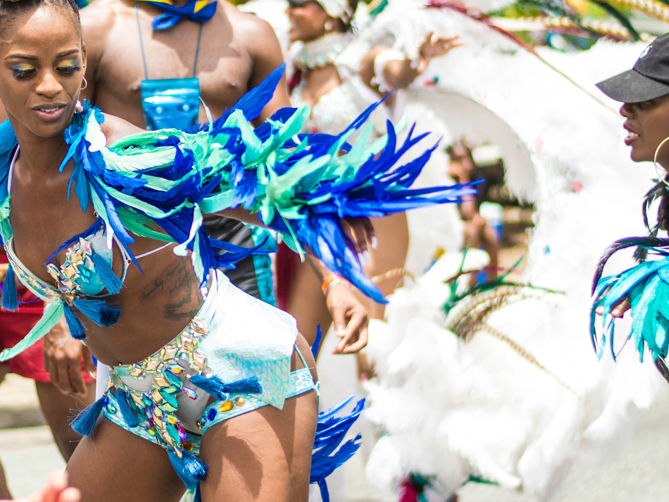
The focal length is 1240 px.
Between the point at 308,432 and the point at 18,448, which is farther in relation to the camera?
the point at 18,448

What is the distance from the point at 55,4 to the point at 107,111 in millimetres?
1418

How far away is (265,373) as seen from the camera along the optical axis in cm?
264

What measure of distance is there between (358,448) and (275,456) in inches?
32.0

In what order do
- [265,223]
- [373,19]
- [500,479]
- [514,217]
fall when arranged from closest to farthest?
[265,223]
[500,479]
[373,19]
[514,217]

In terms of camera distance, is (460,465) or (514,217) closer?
(460,465)

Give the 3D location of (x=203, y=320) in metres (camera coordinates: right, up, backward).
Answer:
(-0.28, -0.15, -2.65)

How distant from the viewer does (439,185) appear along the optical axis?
12.0 feet

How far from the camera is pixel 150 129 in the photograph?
326 cm

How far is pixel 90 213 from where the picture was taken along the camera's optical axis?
8.42 ft

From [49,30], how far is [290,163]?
0.56 metres

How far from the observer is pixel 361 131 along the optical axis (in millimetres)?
2703

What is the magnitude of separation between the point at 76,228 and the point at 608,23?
4.17 m

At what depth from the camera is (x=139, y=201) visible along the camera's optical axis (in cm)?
253

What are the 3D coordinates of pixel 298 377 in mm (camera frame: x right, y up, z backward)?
(-78, -274, -2708)

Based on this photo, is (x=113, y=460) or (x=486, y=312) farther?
(x=486, y=312)

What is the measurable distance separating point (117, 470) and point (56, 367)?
2.27ft

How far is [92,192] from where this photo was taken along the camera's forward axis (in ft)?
8.22

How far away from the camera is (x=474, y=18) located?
545 centimetres

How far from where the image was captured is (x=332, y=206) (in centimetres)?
263

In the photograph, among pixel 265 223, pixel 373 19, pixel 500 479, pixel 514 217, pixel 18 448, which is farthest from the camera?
pixel 514 217

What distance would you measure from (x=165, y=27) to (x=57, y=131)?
4.77ft

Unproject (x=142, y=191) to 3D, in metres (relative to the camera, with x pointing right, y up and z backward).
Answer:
(-0.39, 0.12, -2.53)
